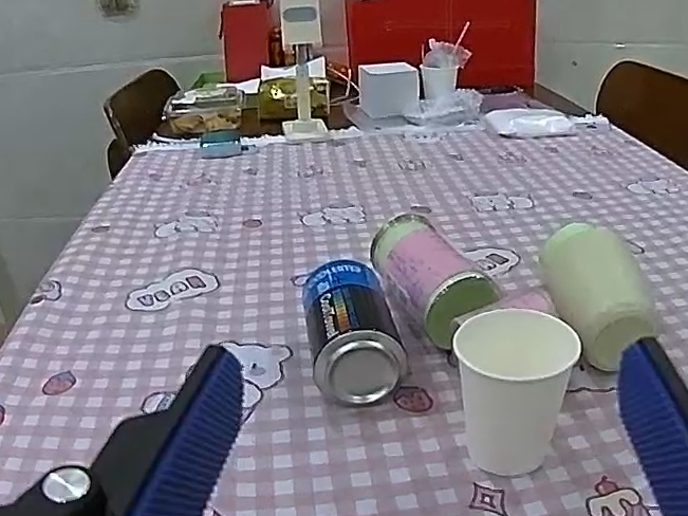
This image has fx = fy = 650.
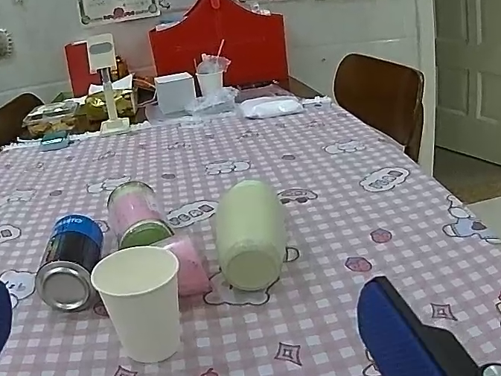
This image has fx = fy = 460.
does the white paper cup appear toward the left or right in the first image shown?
right

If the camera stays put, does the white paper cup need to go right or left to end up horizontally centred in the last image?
right

